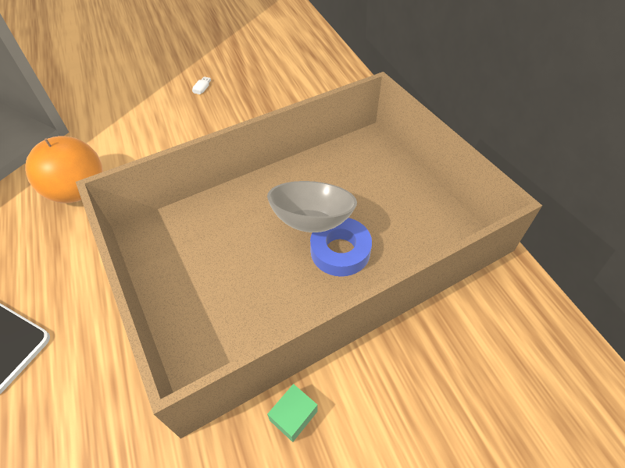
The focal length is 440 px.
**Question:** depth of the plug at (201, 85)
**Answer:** The depth is 0.651 m.

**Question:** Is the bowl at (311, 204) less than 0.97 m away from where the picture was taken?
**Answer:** yes

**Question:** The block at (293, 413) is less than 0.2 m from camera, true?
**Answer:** no

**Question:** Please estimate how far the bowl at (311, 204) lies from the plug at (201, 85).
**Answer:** Best guess: 0.299 m.

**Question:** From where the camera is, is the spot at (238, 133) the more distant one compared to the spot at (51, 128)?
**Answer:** no

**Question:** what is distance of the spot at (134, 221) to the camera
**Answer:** Close to 0.502 m.

